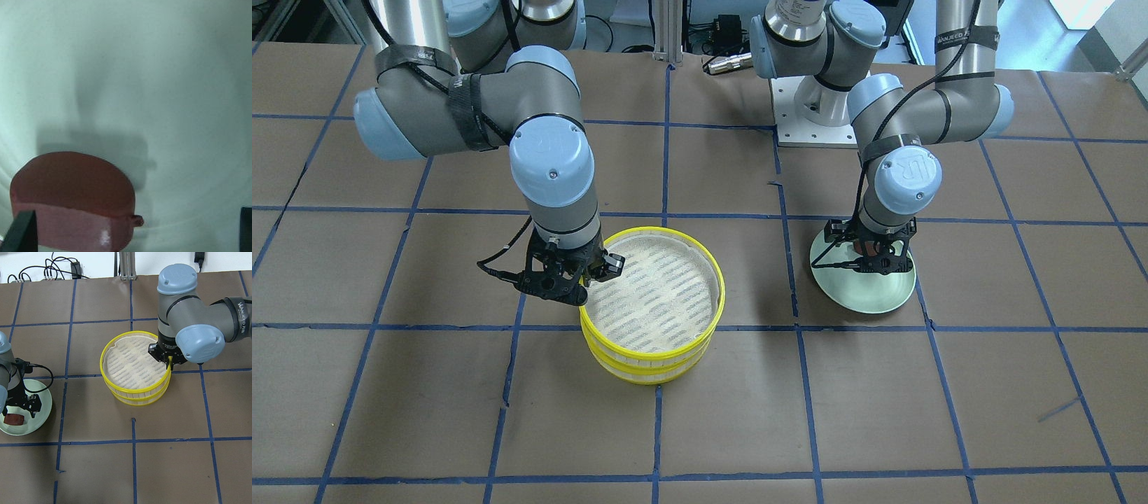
In the photo, the pale green plate near [168, 24] is found to the right of the gripper.
Lining up the fingers on the reddish-brown bun near [72, 199] means moving them 0.029 m to the left and 0.010 m up.
The fingertips would draw even with the pale green plate near [168, 24] after a forward move of 0.006 m.
The estimated depth of the reddish-brown bun near [72, 199] from the camera is 0.158 m.
